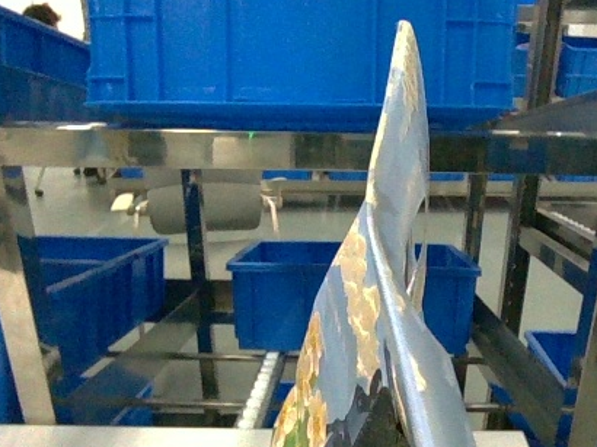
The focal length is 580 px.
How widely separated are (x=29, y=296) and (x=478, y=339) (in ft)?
2.771

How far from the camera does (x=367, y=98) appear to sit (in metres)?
0.559

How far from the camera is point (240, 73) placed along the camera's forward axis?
0.566m

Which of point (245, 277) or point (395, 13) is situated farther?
point (245, 277)

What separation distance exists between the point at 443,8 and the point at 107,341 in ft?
2.759

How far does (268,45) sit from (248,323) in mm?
655

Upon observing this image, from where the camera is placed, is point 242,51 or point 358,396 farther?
point 242,51

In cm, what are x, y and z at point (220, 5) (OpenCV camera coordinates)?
(-6.9, -19.9, 56.1)

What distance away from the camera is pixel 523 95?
3.505 ft

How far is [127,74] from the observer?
57.0cm

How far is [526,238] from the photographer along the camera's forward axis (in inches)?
46.97

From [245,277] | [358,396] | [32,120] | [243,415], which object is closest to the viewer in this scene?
[358,396]

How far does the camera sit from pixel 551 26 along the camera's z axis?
1074 millimetres

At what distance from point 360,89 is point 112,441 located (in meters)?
0.473

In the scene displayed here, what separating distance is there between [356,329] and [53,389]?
67.2 cm

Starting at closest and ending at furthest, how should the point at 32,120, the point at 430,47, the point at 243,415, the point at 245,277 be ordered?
the point at 430,47 → the point at 32,120 → the point at 243,415 → the point at 245,277

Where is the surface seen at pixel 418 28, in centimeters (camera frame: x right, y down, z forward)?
(11.4, -18.2, 55.3)

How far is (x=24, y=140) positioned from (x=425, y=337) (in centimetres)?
58.8

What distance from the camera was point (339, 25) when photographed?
555 millimetres

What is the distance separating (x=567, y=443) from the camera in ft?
2.162

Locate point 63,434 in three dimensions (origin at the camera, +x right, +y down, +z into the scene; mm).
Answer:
(-269, 244, 679)

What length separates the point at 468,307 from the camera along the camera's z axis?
1.050 metres

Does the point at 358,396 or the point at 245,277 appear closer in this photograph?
the point at 358,396
